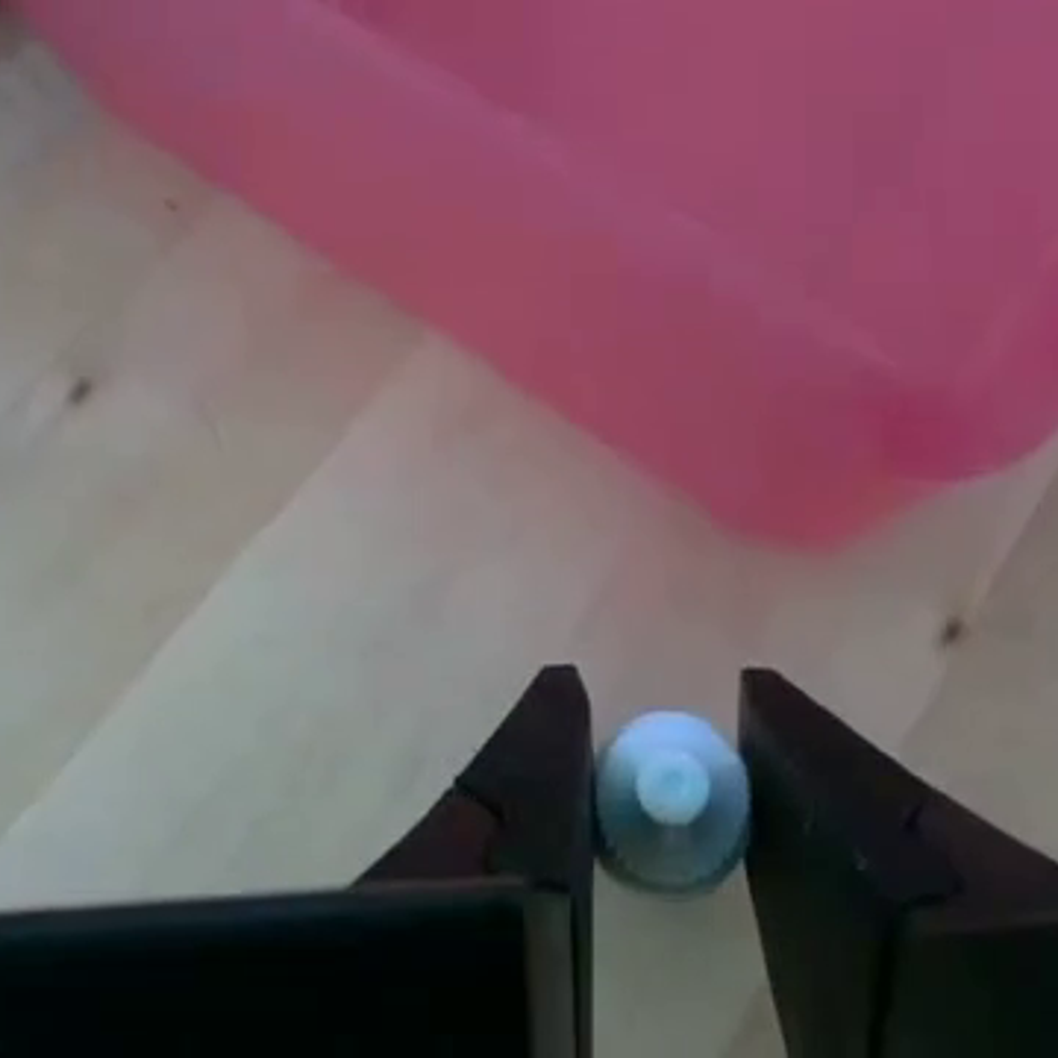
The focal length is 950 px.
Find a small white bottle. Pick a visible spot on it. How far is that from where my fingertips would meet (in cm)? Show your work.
Where the fingertips would meet: pixel (666, 705), depth ~ 11.0 cm
Small white bottle: pixel (671, 774), depth ~ 8.5 cm
Forward = object depth - fingertip depth = 8.5 - 11.0 = -2.5 cm
Right of the fingertips ~ -0.2 cm
Down from the fingertips ~ 0.2 cm
Total distance = sqrt(forward**2 + right**2 + down**2) = sqrt((-2.5)**2 + (-0.2)**2 + 0.2**2) = 2.5 cm
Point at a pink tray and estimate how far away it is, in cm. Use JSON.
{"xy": [809, 230], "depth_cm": 16.0}
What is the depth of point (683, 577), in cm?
14.1
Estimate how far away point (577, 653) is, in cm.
13.7
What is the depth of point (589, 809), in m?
0.071
